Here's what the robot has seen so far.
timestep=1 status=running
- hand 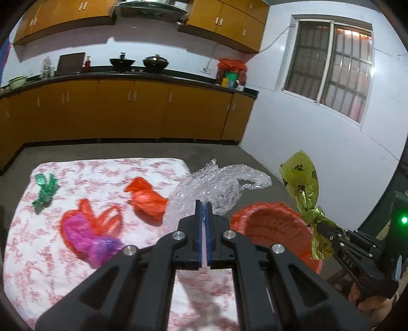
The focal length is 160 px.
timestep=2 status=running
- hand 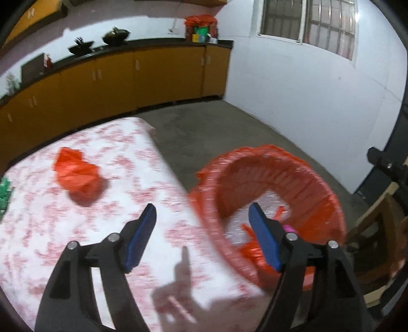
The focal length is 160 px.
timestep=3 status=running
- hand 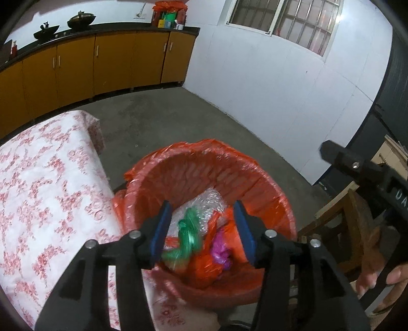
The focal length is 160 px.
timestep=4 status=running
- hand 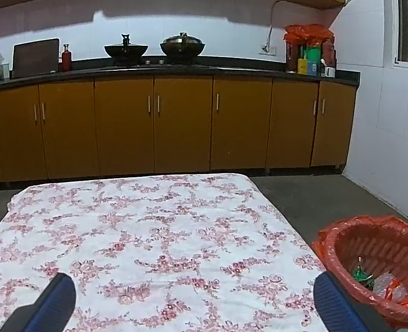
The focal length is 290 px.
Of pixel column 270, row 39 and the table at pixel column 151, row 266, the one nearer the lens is the table at pixel column 151, row 266.
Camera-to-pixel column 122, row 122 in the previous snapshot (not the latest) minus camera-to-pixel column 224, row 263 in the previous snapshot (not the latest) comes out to 85 cm.
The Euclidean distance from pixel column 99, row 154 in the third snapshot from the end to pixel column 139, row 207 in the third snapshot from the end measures 17 cm.
